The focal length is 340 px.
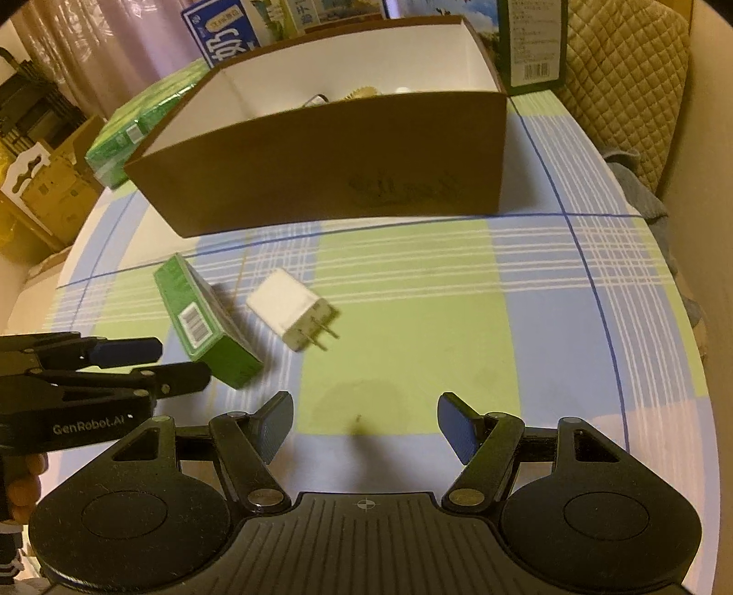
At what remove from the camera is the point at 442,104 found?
18.6 centimetres

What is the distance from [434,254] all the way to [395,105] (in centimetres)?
12.0

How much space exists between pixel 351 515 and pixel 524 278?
0.759 ft

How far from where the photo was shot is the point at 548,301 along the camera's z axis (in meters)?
0.23

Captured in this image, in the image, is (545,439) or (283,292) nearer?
(545,439)

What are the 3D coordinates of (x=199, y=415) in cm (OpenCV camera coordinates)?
(-13.1, 7.8, 24.1)

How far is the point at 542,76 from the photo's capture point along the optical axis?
0.34 meters

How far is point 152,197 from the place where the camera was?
0.943 feet

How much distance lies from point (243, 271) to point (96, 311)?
23.3 cm

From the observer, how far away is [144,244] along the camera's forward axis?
1.222 feet

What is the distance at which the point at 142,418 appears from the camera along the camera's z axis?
0.405 feet

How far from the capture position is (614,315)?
0.677 ft

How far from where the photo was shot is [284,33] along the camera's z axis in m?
0.35

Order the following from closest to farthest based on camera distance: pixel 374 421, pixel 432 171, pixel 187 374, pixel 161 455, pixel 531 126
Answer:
pixel 161 455
pixel 187 374
pixel 374 421
pixel 432 171
pixel 531 126

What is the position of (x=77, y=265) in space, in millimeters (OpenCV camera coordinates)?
(-467, -84, 406)

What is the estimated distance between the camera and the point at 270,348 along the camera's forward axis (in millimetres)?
258

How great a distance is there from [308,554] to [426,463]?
0.17 metres

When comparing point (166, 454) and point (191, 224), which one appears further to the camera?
point (191, 224)

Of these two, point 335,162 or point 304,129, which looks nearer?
point 304,129

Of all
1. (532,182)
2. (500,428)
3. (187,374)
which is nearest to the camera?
(500,428)

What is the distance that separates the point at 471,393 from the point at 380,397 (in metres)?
0.06

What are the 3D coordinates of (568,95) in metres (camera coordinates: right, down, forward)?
(0.374, -0.409, 0.451)

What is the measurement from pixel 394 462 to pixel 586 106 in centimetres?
69.6
